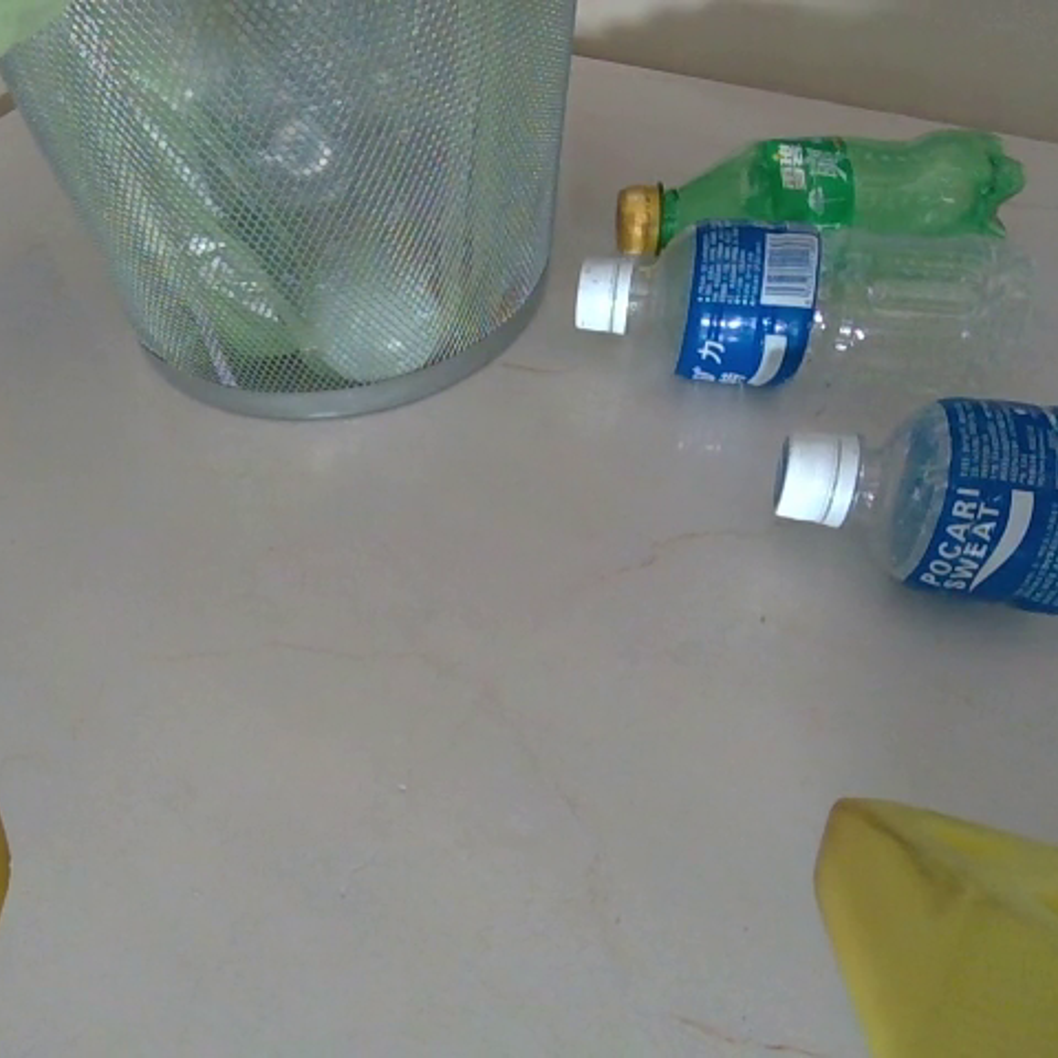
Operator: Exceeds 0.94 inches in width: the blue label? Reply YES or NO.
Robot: YES
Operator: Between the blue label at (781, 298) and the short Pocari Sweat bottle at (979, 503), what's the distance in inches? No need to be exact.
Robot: 4 inches
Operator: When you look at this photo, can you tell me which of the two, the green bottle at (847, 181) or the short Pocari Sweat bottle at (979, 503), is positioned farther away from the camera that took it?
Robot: The green bottle
